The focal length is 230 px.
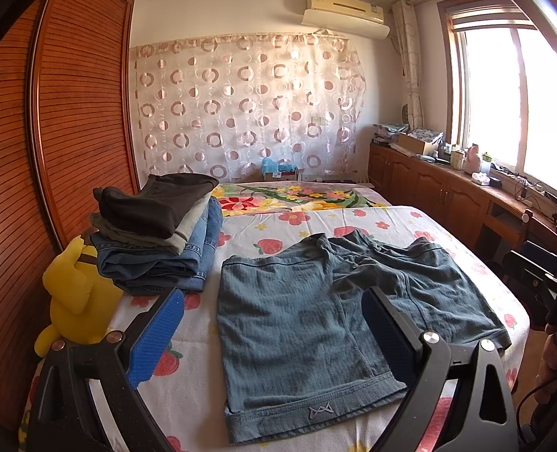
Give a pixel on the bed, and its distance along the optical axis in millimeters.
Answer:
(278,220), 480 millimeters

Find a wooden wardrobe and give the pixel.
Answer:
(81, 109)

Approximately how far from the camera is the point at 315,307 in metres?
0.270

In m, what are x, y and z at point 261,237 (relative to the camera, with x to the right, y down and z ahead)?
(-0.032, 0.021, 0.423)

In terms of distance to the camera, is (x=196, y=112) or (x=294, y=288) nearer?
(x=294, y=288)

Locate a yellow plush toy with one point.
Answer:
(73, 298)

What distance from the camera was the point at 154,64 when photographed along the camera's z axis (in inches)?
59.10

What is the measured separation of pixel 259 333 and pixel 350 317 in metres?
0.109

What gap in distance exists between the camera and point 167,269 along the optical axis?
27.8cm

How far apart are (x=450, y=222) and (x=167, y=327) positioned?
1.730 meters

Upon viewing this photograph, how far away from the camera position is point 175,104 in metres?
1.723

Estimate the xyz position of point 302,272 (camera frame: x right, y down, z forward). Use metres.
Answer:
(0.035, 0.067, 0.330)

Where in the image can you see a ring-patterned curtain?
(248, 109)

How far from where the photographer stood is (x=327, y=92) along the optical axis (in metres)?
1.872

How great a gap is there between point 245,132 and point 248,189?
2.736 feet

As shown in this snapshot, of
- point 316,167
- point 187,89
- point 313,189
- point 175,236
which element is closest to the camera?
point 175,236

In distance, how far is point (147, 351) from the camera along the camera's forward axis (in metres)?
0.067

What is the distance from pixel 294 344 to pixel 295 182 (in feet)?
4.702

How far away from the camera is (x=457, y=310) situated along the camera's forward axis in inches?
9.53

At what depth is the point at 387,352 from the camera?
0.246 feet

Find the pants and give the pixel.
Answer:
(315, 313)

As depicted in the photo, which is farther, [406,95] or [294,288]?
[406,95]
